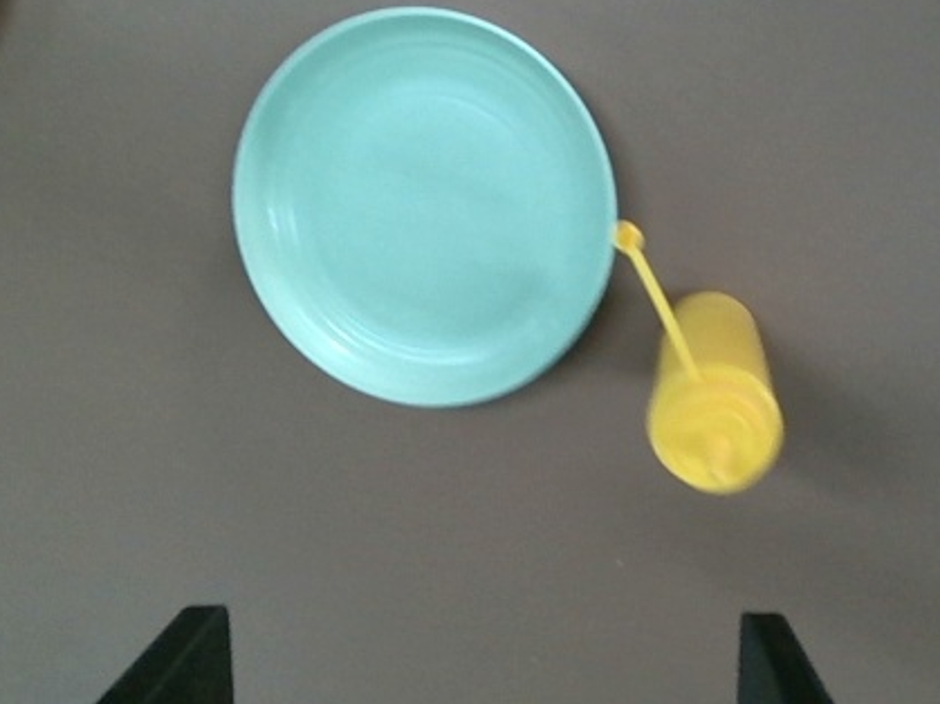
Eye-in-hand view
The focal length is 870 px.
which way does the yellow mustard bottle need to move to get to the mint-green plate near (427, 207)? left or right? Left.
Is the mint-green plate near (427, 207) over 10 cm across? Yes.
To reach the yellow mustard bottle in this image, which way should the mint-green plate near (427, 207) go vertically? Down.
